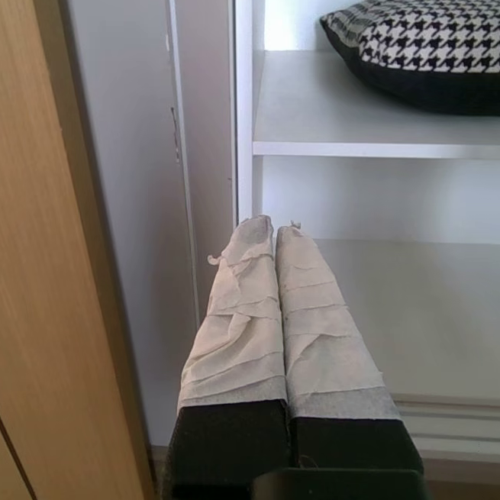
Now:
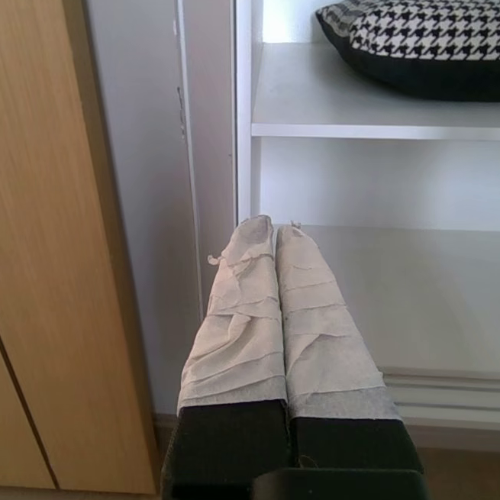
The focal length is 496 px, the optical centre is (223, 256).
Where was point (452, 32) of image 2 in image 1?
[469, 42]
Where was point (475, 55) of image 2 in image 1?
[494, 67]
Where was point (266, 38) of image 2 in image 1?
[267, 45]
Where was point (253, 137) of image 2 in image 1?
[255, 156]
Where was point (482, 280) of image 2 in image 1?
[494, 298]
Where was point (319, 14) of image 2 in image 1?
[324, 20]
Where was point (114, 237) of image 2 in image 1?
[102, 272]
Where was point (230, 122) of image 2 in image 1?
[230, 144]
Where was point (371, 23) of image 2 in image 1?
[382, 33]
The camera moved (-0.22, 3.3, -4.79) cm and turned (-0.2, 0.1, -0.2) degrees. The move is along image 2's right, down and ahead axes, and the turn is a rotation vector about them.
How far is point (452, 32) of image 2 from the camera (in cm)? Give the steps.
In image 1: (469, 42)
Lens distortion: small
With the camera's turn undone = (469, 42) rotated by (0.2, -0.1, 0.2) degrees = (469, 41)
Parallax in x = 469 − 452 = 17 px
Pixels from centre = 469 − 223 = 246 px
Depth = (focal length × move right − pixels from centre × move ahead) / parallax = (496 × (-0.22) − 246 × (-4.79)) / 17 = (-109.12 − (-1178.34)) / 17 = 1069.22 / 17 = 62.9 cm
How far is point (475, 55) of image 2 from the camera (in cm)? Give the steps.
In image 1: (494, 67)
Lens distortion: small
With the camera's turn undone = (494, 67) rotated by (0.2, -0.1, 0.2) degrees = (494, 66)
Parallax in x = 494 − 475 = 19 px
Pixels from centre = 494 − 223 = 271 px
Depth = (focal length × move right − pixels from centre × move ahead) / parallax = (496 × (-0.22) − 271 × (-4.79)) / 19 = (-109.12 − (-1298.09)) / 19 = 1188.97 / 19 = 62.6 cm
